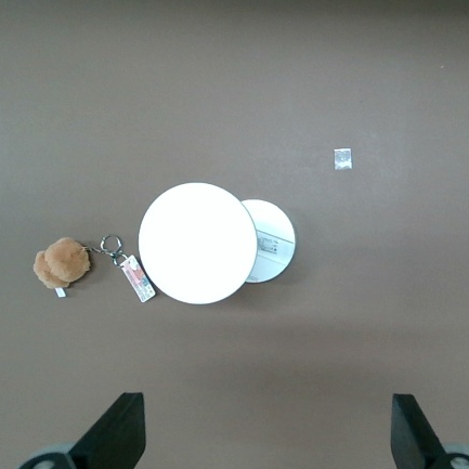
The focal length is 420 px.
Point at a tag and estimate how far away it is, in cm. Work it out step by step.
Position in the image: (134, 273)
Opposite edges: (126, 259), (149, 298)
Apparent span = √((149 − 126)² + (298 − 259)²) = 45 px
True span ≈ 6.8 cm
Distance from the camera = focal length × true span ÷ apparent span = 420 × 6.8 ÷ 45 = 63.5 cm
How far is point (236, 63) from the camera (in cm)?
61.3
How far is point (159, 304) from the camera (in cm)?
63.5
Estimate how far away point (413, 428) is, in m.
0.123
